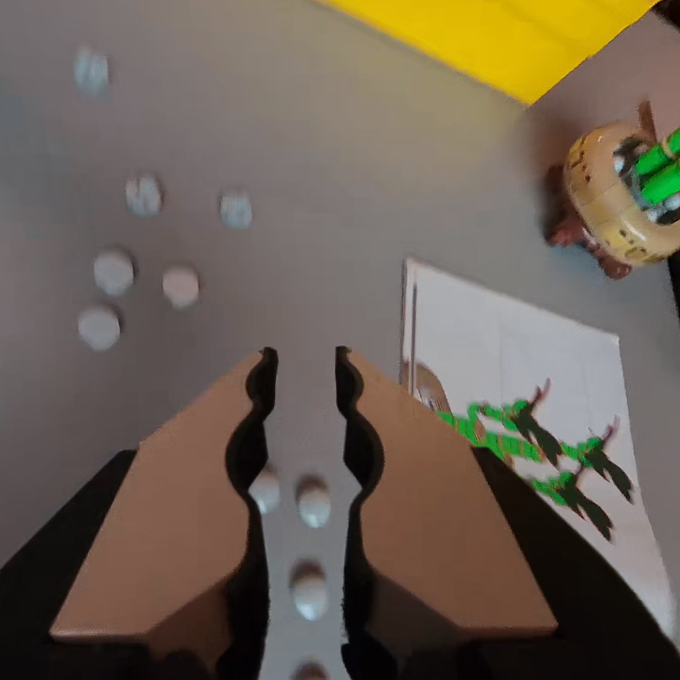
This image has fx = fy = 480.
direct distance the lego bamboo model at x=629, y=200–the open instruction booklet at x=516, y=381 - 13.3 cm
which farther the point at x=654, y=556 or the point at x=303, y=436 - The point at x=654, y=556
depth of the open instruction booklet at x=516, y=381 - 29.7 cm
